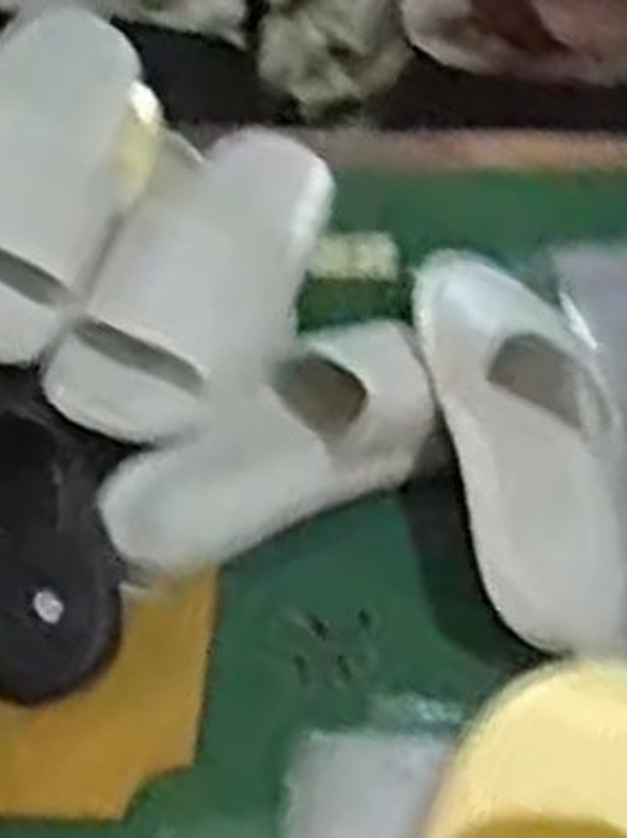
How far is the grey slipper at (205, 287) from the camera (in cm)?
99.1
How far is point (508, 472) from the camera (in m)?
0.84
